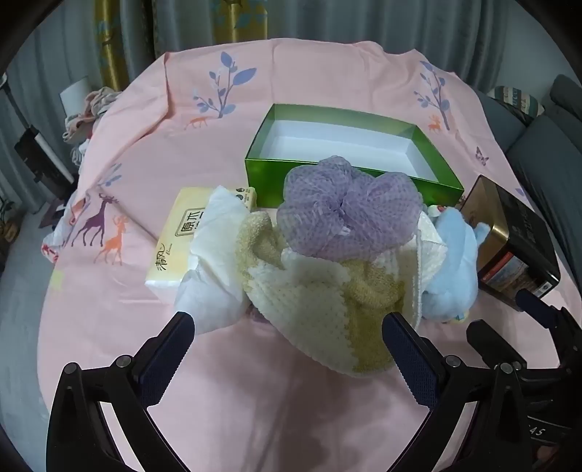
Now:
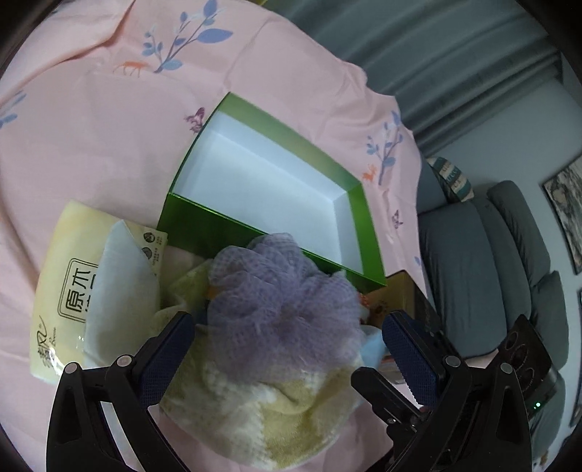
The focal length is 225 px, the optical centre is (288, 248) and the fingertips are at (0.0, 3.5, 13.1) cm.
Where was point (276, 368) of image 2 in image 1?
[347, 246]
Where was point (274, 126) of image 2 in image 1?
[323, 111]
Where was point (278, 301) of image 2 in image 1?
[335, 192]
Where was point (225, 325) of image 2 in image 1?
[289, 209]
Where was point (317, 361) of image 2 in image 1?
[384, 233]
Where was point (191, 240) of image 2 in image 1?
[277, 195]
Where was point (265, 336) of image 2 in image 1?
[327, 216]
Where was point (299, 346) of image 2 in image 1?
[362, 224]
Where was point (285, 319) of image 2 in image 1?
[343, 204]
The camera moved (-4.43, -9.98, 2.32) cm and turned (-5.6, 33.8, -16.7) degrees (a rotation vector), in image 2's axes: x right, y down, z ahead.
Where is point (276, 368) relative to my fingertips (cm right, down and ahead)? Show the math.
In image 1: (347, 246)
Lens distortion: too large to triangulate
Estimated depth ≈ 12.9 cm
Right of the camera ≈ -0.8 cm
Down from the camera ≈ 7.7 cm
From the fingertips = (right, down, depth) - fingertips = (-0.8, 7.7, 12.9) - (0.0, 3.5, 13.1) = (-0.8, 4.2, -0.2) cm
Between the fingers? no
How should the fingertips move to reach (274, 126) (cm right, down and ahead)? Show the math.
In image 1: (323, 111)
Lens distortion: too large to triangulate
Estimated depth ≈ 28.6 cm
Right of the camera ≈ -2.0 cm
Down from the camera ≈ -17.4 cm
From the fingertips = (right, down, depth) - fingertips = (-2.0, -17.4, 28.6) - (0.0, 3.5, 13.1) = (-2.0, -20.9, 15.5) cm
Between the fingers? no
